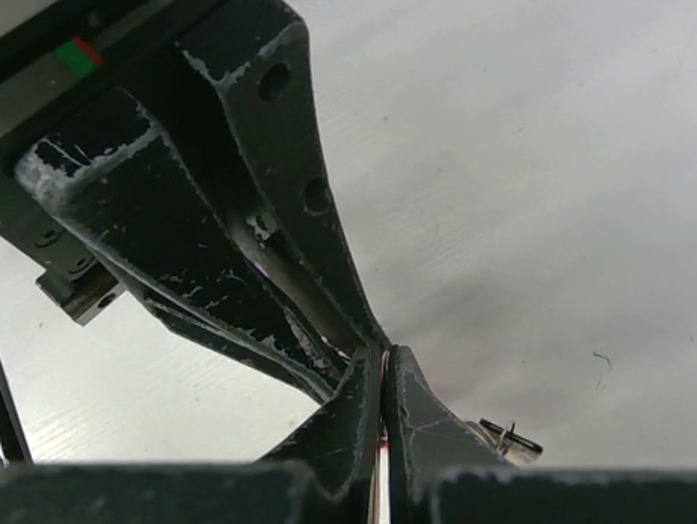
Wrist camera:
deeper object, point [326, 197] vs point [374, 293]:
point [374, 293]
depth to point [61, 120]:
3.8 in
farther object (point [371, 231] | point [663, 384]):
point [371, 231]
